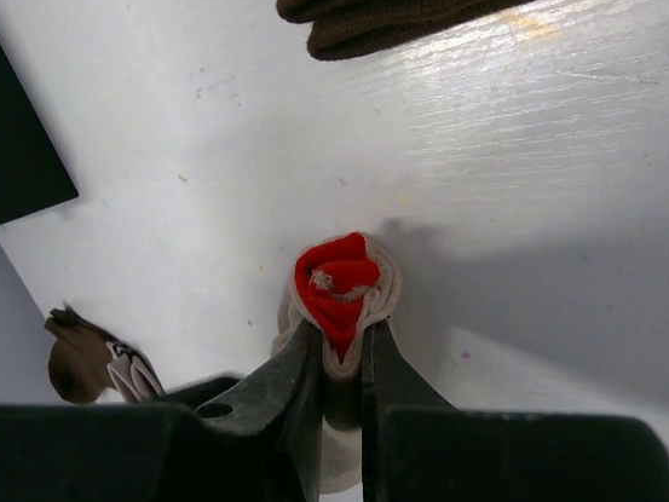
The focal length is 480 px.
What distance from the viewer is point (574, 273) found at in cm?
11.2

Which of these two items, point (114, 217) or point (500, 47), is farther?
point (114, 217)

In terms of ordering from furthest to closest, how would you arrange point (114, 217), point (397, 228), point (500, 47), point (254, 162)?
point (114, 217), point (254, 162), point (397, 228), point (500, 47)

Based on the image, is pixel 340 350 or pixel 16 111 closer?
pixel 340 350

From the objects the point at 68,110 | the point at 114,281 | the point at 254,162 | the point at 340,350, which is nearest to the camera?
the point at 340,350

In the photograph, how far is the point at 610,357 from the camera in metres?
0.11

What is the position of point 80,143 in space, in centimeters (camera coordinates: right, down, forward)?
(-14.6, -6.2, 28.3)

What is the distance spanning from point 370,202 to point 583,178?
0.06m

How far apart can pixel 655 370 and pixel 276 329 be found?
0.513 feet

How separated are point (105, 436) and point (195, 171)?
7.40 inches

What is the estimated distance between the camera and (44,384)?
2.131 ft

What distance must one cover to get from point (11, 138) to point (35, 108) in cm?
2.4

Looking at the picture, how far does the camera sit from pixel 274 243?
193mm

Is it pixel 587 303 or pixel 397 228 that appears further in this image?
pixel 397 228

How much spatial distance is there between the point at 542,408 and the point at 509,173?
0.07 meters

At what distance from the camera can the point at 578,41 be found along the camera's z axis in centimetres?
9.0

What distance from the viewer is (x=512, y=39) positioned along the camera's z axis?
9.9 centimetres

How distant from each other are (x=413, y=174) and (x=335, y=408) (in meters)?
0.07

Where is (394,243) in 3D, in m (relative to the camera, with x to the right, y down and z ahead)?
(0.019, -0.002, 0.148)

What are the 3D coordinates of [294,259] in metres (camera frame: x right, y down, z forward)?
(-0.015, 0.003, 0.189)

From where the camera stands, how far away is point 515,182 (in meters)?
0.11

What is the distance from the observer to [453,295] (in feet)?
0.46

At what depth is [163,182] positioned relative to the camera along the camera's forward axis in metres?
0.23
